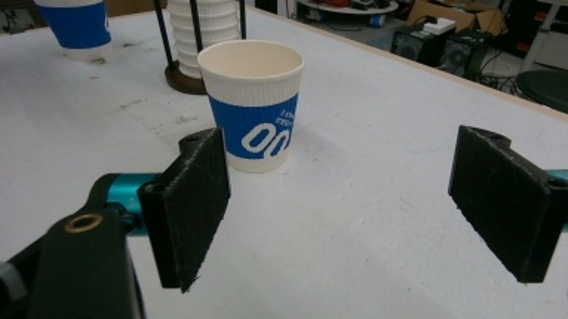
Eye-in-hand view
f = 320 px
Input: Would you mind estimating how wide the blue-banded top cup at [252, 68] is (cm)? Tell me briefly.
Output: For the blue-banded top cup at [252, 68], the width is 6.4 centimetres.
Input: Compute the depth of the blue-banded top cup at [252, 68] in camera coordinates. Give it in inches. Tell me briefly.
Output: The camera sees the blue-banded top cup at [252, 68] at a depth of 10.9 inches.
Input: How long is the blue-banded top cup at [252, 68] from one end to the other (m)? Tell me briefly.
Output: End to end, the blue-banded top cup at [252, 68] spans about 0.109 metres.
